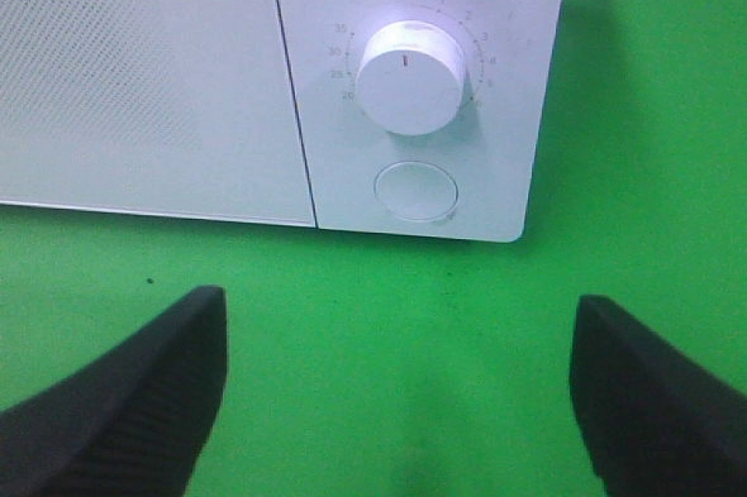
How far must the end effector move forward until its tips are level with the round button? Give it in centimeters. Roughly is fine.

14 cm

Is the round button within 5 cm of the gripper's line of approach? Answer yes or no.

yes

